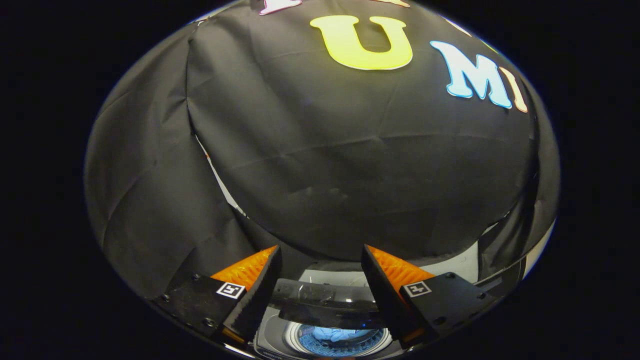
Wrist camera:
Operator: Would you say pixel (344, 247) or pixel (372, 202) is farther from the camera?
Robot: pixel (344, 247)
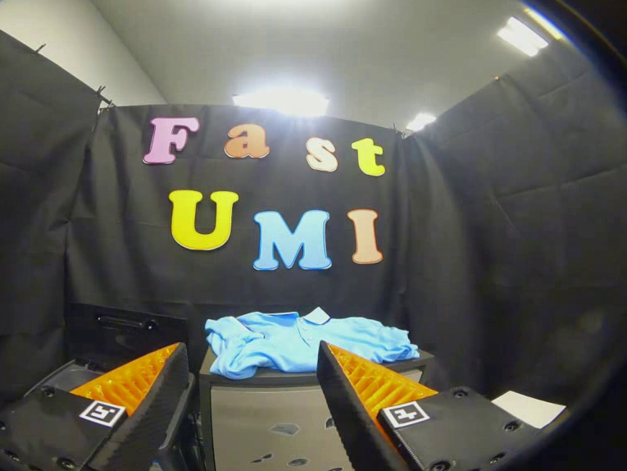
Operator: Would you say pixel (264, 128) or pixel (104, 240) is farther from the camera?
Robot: pixel (264, 128)
